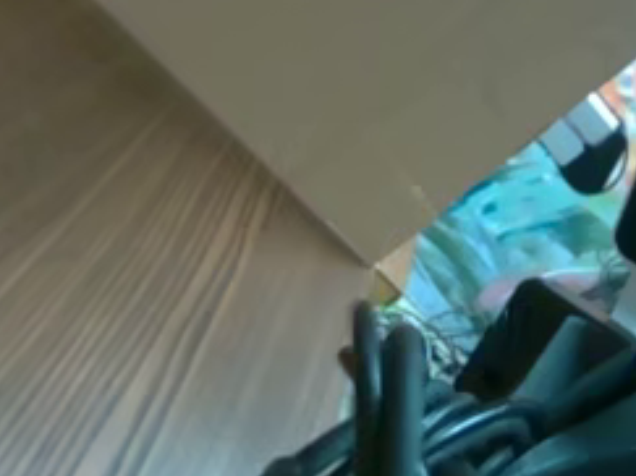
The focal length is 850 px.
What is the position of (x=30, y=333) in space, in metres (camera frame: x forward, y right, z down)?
(0.561, -0.183, 0.061)

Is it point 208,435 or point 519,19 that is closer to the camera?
point 208,435

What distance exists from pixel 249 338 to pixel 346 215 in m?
0.243

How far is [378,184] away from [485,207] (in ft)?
5.751

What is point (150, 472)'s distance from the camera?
56.7cm

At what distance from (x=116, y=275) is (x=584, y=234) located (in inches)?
83.62

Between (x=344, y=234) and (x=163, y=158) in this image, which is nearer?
(x=163, y=158)

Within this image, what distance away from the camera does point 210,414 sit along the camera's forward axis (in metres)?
0.636

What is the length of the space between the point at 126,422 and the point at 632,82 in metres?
2.076

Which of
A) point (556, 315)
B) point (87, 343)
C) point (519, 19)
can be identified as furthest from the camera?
point (519, 19)

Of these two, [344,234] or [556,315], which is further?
[344,234]

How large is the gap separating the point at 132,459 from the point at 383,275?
447 millimetres

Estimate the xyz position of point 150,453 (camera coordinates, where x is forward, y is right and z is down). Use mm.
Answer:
(575, -109, 142)

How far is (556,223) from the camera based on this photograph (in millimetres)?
2550

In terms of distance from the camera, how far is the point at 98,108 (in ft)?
2.455

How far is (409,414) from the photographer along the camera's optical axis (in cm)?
9.3

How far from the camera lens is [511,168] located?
2.502m

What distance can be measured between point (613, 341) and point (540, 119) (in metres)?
0.636

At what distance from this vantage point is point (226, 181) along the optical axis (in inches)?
32.75

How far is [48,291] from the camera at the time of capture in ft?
1.940

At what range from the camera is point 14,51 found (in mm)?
710

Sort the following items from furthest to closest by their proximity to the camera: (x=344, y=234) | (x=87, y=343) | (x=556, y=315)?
(x=344, y=234) > (x=87, y=343) > (x=556, y=315)

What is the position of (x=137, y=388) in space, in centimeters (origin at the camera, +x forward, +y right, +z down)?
(60.0, -12.3, 10.3)
